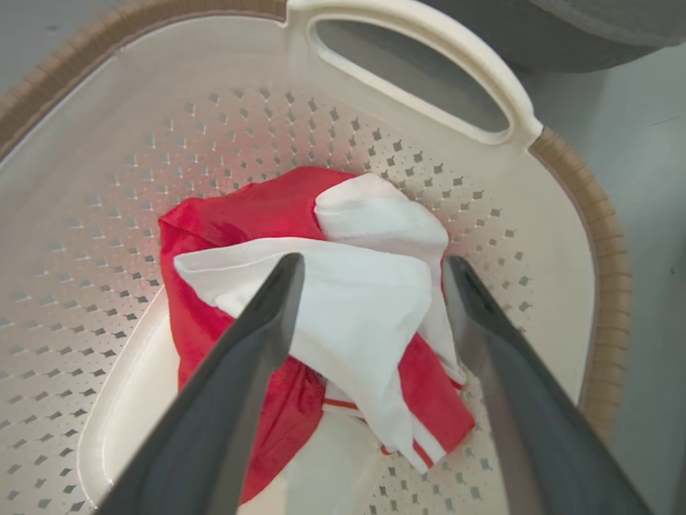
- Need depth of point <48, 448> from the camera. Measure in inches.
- 6.9 inches
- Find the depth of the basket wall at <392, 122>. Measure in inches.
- 7.0 inches
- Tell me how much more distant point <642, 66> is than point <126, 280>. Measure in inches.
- 6.0 inches
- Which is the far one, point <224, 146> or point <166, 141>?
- point <224, 146>
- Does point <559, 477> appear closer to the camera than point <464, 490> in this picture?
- yes
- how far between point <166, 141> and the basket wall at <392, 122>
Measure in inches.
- 4.4 inches
